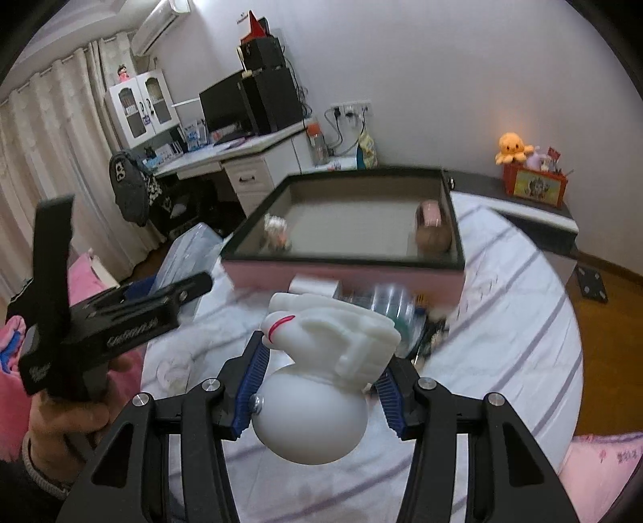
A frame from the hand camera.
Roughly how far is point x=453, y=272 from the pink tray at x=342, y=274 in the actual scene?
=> 0.107m.
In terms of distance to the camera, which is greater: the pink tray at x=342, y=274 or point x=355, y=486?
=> The pink tray at x=342, y=274.
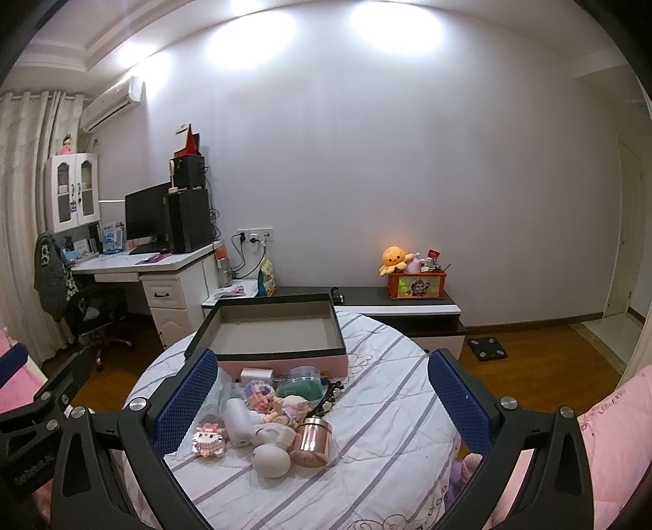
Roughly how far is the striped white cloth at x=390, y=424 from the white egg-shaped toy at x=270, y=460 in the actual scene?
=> 0.168m.
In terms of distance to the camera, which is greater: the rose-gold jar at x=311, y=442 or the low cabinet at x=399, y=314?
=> The low cabinet.
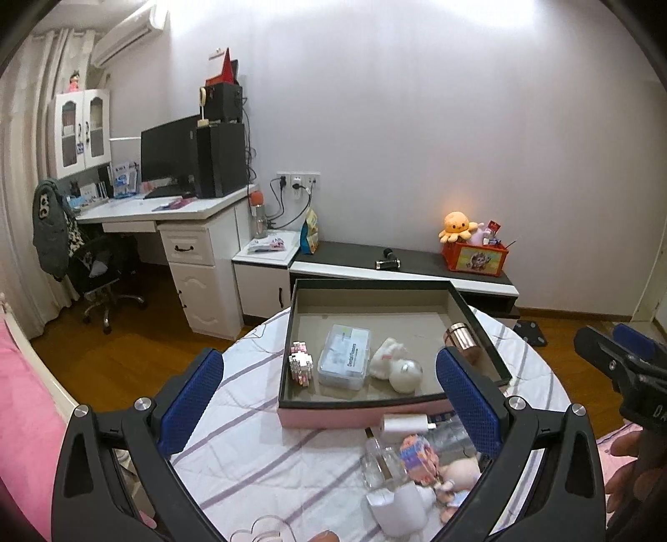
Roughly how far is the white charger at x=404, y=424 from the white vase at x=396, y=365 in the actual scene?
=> 0.077m.
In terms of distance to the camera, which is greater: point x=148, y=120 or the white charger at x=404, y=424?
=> Point x=148, y=120.
